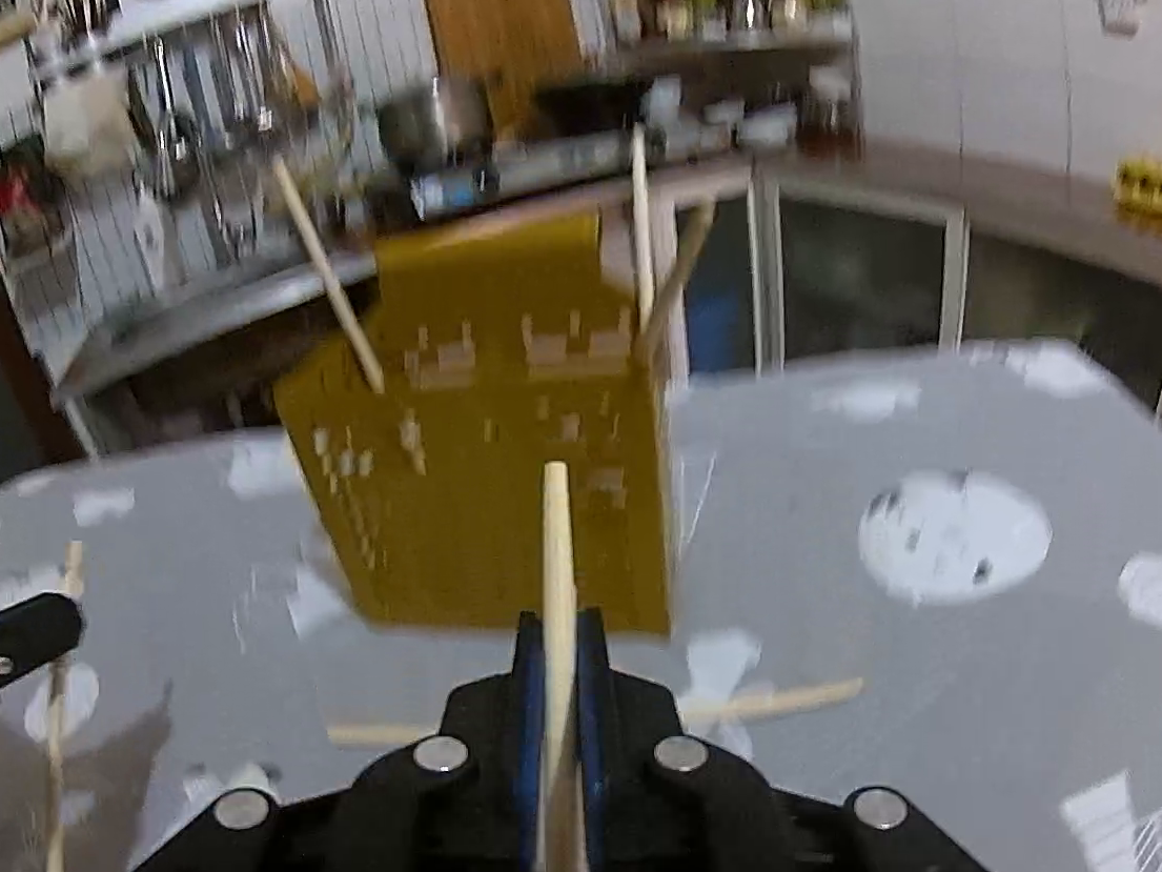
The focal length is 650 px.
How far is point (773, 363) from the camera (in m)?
1.630
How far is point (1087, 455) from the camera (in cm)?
31.2
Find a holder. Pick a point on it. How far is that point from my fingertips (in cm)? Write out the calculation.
Where the fingertips would meet: at (560, 638), depth ≈ 12.9 cm
Holder: at (491, 485), depth ≈ 25.0 cm
Forward = object depth - fingertip depth = 25.0 - 12.9 = 12.1 cm
Right of the fingertips ≈ -2.6 cm
Down from the fingertips ≈ -2.7 cm
Distance = √(forward² + right² + down²) = √(12.1² + (-2.6)² + (-2.7)²) = 12.7 cm
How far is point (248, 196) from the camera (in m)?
1.319
